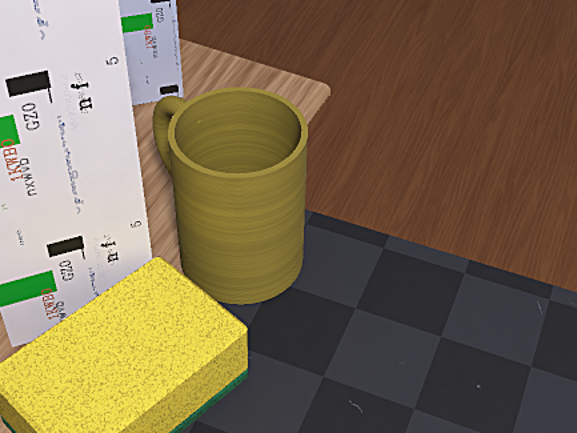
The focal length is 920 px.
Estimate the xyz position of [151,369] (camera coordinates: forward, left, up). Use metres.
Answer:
(0.396, 0.059, -0.065)

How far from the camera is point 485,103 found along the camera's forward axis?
62.19 inches

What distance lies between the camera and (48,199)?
1.289 ft

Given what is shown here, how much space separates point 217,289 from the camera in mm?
464

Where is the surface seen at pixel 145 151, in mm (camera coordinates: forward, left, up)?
(549, 85, 39)

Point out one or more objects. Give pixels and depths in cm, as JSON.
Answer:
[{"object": "sponge", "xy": [120, 379], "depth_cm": 39.2}, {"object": "box", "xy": [21, 63], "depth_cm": 34.3}]

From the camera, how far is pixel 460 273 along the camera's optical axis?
0.488m

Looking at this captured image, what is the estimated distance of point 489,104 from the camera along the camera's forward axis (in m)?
1.577

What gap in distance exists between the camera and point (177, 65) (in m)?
0.567

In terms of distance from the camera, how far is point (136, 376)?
0.393m

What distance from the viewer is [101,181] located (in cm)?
39.8

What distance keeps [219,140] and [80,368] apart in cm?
13.8
